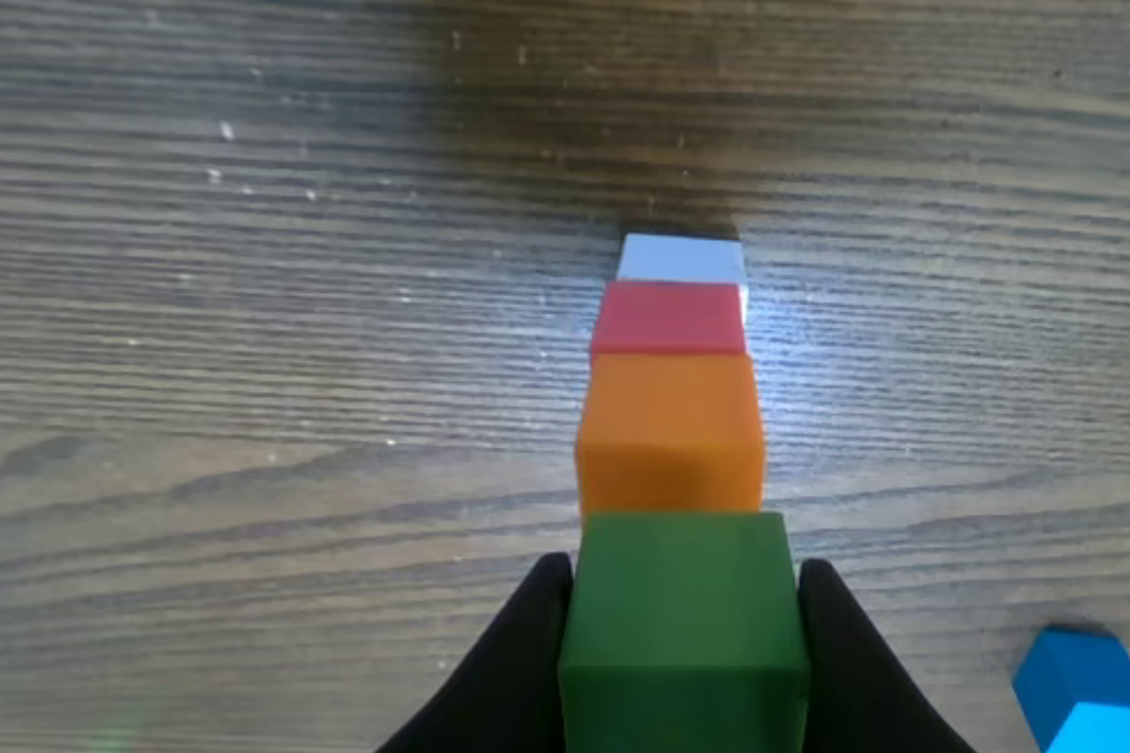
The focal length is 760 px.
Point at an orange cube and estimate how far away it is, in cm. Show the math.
Location: (671, 440)
Endpoints: (578, 434), (761, 434)
Size in the image = 761 − 578 = 183 px
Physical size ≈ 2.7 cm
Depth = focal length × physical size / size in the image = 760 × 2.7 / 183 = 11.2 cm
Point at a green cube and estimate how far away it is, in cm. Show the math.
Location: (680, 650)
Endpoints: (565, 644), (803, 644)
Size in the image = 803 − 565 = 238 px
Physical size ≈ 2.5 cm
Depth = focal length × physical size / size in the image = 760 × 2.5 / 238 = 8.0 cm
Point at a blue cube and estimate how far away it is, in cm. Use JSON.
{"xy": [1091, 710], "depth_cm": 20.4}
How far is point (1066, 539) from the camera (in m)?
0.208
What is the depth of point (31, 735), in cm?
25.2
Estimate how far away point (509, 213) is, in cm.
16.6
